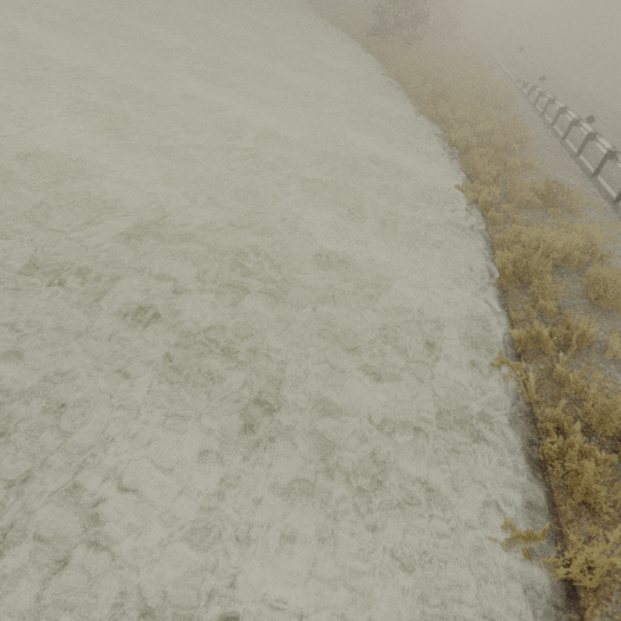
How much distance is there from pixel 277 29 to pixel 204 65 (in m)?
11.2

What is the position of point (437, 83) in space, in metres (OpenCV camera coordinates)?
(5.47, -9.76, 18.22)

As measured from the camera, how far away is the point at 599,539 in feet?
13.3

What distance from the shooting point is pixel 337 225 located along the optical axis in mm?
8363

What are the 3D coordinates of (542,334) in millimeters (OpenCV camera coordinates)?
(3127, 314, 5839)

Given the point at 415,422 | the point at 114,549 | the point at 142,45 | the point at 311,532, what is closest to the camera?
the point at 114,549

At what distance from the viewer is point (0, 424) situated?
4249 millimetres

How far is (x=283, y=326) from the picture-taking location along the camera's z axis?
598 centimetres

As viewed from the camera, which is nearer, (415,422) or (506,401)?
(415,422)

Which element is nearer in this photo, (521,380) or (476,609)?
(476,609)

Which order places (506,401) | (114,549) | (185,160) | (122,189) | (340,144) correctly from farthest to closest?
1. (340,144)
2. (185,160)
3. (122,189)
4. (506,401)
5. (114,549)

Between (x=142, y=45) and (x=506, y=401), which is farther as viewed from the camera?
(x=142, y=45)

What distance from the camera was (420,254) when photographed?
26.3 feet

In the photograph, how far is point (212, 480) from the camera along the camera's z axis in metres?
4.24

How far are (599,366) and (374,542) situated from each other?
4012mm

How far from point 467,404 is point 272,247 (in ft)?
12.8

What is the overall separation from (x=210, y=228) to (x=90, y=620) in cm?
545

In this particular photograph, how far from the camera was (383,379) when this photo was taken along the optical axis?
18.3ft

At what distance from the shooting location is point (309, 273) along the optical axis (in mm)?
7000

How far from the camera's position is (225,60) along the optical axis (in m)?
16.0

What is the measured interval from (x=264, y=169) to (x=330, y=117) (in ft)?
16.7

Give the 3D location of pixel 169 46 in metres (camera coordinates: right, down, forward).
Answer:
(-5.07, -9.59, 15.74)
